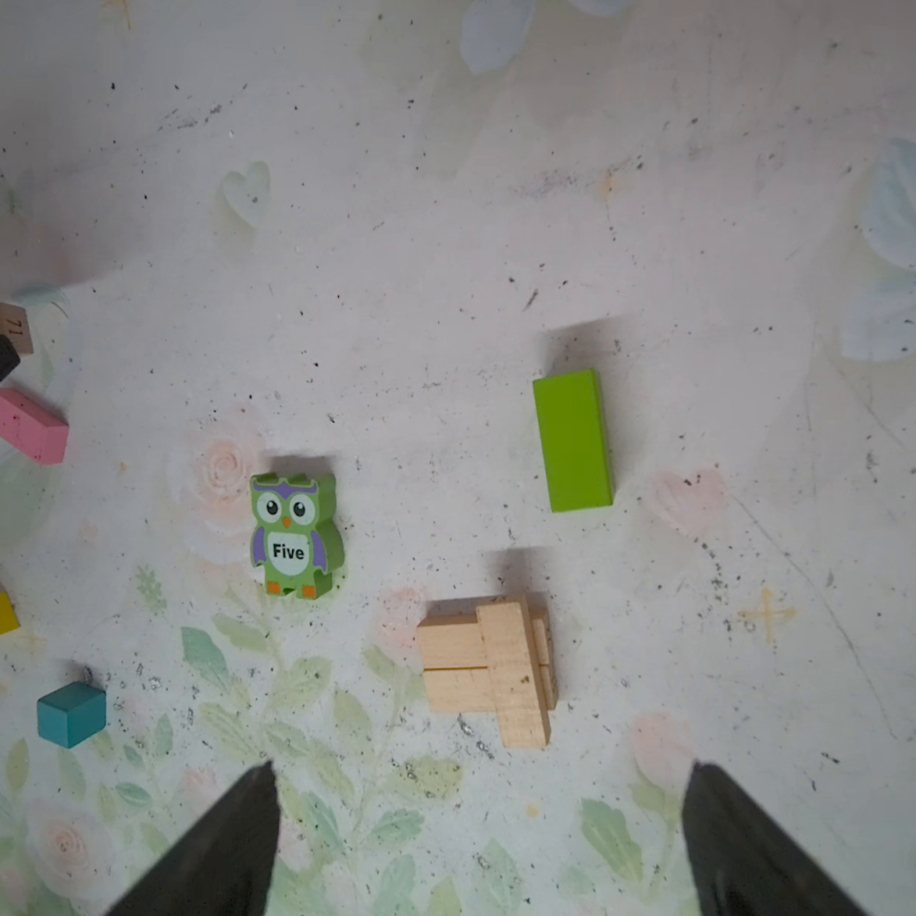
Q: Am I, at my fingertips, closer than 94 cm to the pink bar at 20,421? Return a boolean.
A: true
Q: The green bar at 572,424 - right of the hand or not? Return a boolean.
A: true
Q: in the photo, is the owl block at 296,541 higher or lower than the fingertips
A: higher
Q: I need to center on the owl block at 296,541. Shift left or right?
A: left
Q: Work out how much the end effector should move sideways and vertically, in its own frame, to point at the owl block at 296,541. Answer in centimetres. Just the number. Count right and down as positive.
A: -10.8, 7.6
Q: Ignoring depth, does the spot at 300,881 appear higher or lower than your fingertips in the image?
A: lower
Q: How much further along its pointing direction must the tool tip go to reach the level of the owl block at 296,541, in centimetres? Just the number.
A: 20.8
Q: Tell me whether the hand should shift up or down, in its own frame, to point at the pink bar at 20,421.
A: down
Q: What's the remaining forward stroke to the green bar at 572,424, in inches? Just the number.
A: 6.7
